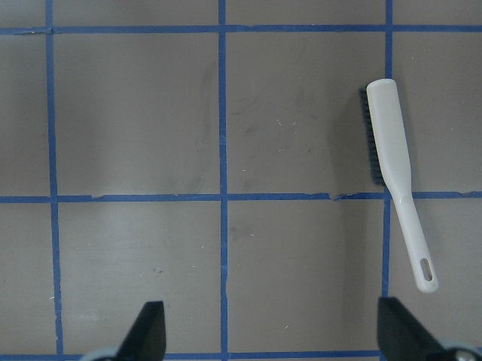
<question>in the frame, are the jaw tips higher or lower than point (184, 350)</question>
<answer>higher</answer>
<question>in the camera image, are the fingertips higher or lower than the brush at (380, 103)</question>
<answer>lower</answer>
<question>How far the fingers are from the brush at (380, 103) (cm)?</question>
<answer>37.4 centimetres</answer>
